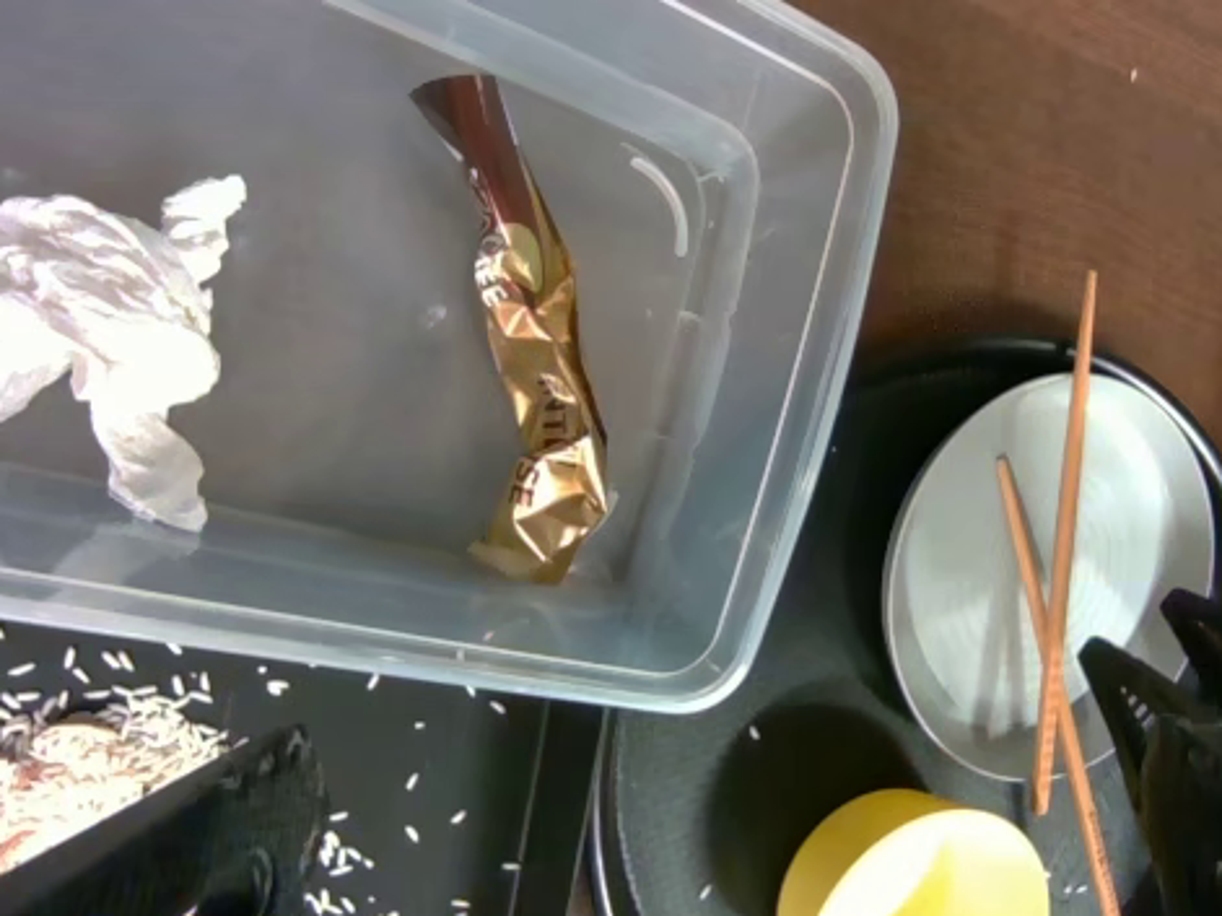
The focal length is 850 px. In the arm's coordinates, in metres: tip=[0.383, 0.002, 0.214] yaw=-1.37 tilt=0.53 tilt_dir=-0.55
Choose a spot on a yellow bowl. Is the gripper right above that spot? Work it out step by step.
Yellow bowl: pixel (911, 865)
Spot straight below the gripper: (512, 526)
Gap right in the image ≈ 0.179 m
Gap up in the image ≈ -0.168 m
Image right, in the arm's axes = (cos(yaw), sin(yaw)) = (cos(-1.37), sin(-1.37)) = (0.199, -0.980)
Image up, in the arm's axes = (-sin(yaw), cos(yaw)) = (0.980, 0.199)
Move = gap right × image right + gap up × image up = 0.179 × (0.199, -0.980) + (-0.168) × (0.980, 0.199) = (-0.129, -0.209) m
New position = tip + move = (0.383, 0.002) + (-0.129, -0.209) = (0.254, -0.207) m
Length of the move = √((-0.129)² + (-0.209)²) = 0.246 m
Lined up (within 0.02 m)? 0.246 ≥ 0.02, so no
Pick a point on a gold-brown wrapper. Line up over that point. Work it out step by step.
Gold-brown wrapper: pixel (556, 507)
Spot straight below the gripper: (512, 526)
Gap right in the image ≈ 0.014 m
Gap up in the image ≈ 0.006 m
Image right, in the arm's axes = (cos(yaw), sin(yaw)) = (cos(-1.37), sin(-1.37)) = (0.199, -0.980)
Image up, in the arm's axes = (-sin(yaw), cos(yaw)) = (0.980, 0.199)
Move = gap right × image right + gap up × image up = 0.014 × (0.199, -0.980) + 0.006 × (0.980, 0.199) = (0.009, -0.013) m
New position = tip + move = (0.383, 0.002) + (0.009, -0.013) = (0.392, -0.011) m
Length of the move = √(0.009² + (-0.013)²) = 0.016 m
Already lined up (within 0.02 m)? 0.016 < 0.02, so yes
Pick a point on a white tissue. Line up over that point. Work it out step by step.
White tissue: pixel (71, 294)
Spot straight below the gripper: (512, 526)
Gap right in the image ≈ -0.111 m
Gap up in the image ≈ 0.066 m
Image right, in the arm's axes = (cos(yaw), sin(yaw)) = (cos(-1.37), sin(-1.37)) = (0.199, -0.980)
Image up, in the arm's axes = (-sin(yaw), cos(yaw)) = (0.980, 0.199)
Move = gap right × image right + gap up × image up = -0.111 × (0.199, -0.980) + 0.066 × (0.980, 0.199) = (0.043, 0.122) m
New position = tip + move = (0.383, 0.002) + (0.043, 0.122) = (0.426, 0.124) m
Length of the move = √(0.043² + 0.122²) = 0.129 m
Already lined up (within 0.02 m)? 0.129 ≥ 0.02, so no
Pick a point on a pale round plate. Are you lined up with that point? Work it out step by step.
Pale round plate: pixel (953, 608)
Spot straight below the gripper: (512, 526)
Gap right in the image ≈ 0.195 m
Gap up in the image ≈ -0.049 m
Image right, in the arm's axes = (cos(yaw), sin(yaw)) = (cos(-1.37), sin(-1.37)) = (0.199, -0.980)
Image up, in the arm's axes = (-sin(yaw), cos(yaw)) = (0.980, 0.199)
Move = gap right × image right + gap up × image up = 0.195 × (0.199, -0.980) + (-0.049) × (0.980, 0.199) = (-0.009, -0.201) m
New position = tip + move = (0.383, 0.002) + (-0.009, -0.201) = (0.374, -0.199) m
Length of the move = √((-0.009)² + (-0.201)²) = 0.201 m
Lined up (within 0.02 m)? 0.201 ≥ 0.02, so no
